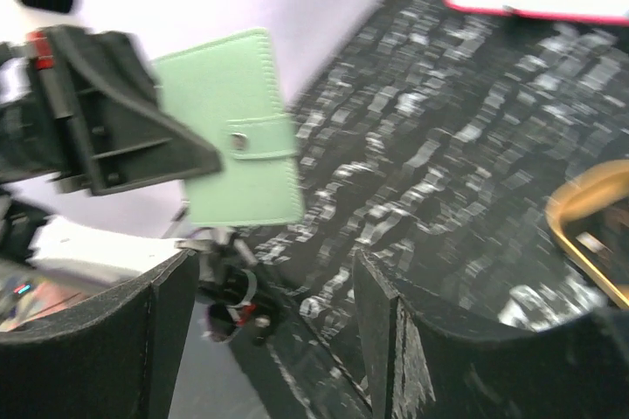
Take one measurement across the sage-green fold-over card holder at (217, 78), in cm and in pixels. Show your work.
Physical size: about 10.3 cm
Edge pixels: (210, 43), (254, 224)
Size in pixels = sqrt((254 - 210)^2 + (224 - 43)^2) = 186 px
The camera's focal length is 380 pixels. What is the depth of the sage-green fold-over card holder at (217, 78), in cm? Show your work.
Depth = focal length * physical size / size in pixels = 380 * 10.3 / 186 = 21.0 cm
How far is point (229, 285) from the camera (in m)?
0.581
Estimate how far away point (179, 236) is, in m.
0.835
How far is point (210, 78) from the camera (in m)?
0.206
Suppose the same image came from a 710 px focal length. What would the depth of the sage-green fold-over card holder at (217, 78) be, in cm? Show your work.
Depth = focal length * physical size / size in pixels = 710 * 10.3 / 186 = 39.3 cm
